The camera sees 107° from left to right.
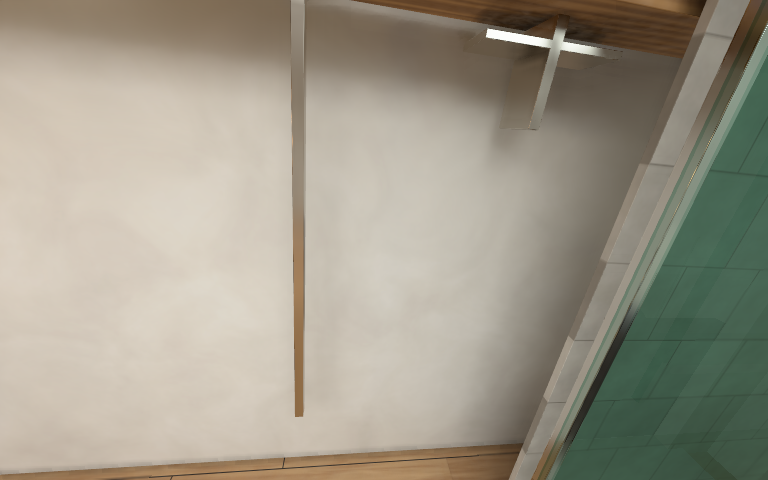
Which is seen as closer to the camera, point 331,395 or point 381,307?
point 381,307

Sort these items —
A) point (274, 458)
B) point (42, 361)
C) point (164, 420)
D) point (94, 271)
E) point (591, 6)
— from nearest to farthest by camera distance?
point (591, 6) → point (94, 271) → point (42, 361) → point (164, 420) → point (274, 458)

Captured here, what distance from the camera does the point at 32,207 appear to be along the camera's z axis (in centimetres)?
87.8

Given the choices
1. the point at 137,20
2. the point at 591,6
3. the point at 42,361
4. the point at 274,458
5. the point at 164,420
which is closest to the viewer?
the point at 591,6

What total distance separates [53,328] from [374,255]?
3.854 feet

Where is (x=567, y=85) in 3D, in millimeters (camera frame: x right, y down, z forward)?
(594, -500, 935)

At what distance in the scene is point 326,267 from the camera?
107.2cm

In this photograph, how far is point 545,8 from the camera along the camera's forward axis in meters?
0.647

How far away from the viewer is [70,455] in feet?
4.130

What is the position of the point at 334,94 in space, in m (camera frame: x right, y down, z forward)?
(-0.148, -0.435, 0.864)

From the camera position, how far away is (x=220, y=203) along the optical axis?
37.04 inches

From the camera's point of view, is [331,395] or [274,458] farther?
[274,458]

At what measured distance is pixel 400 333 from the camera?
1229mm

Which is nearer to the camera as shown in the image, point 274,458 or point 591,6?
point 591,6

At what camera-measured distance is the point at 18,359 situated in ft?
3.476

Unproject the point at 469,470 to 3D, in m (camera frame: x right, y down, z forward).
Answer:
(0.433, 1.168, 1.462)

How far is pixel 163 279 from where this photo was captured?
3.324 ft

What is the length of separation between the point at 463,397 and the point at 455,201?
39.53 inches

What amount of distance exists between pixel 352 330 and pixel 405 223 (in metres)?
0.503

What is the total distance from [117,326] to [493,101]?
1.537 metres

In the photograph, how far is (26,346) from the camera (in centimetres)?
104.4

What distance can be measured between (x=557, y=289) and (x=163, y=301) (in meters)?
1.558

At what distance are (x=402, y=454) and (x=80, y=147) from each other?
5.963ft
